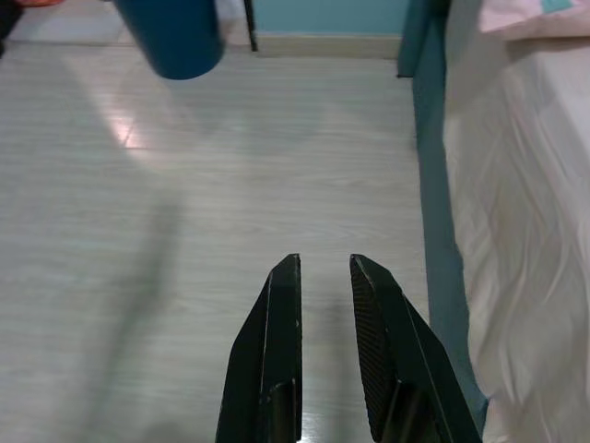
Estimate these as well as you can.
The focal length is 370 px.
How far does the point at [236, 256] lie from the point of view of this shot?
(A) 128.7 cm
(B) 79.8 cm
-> (B)
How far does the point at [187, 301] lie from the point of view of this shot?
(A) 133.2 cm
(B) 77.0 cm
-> (B)
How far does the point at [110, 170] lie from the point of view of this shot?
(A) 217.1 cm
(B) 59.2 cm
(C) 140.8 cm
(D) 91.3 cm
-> (D)
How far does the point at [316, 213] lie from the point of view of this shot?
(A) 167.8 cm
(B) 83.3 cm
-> (B)
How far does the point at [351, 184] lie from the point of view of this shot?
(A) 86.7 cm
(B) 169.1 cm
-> (A)
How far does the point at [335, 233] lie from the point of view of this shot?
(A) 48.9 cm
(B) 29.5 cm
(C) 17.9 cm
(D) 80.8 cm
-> (D)
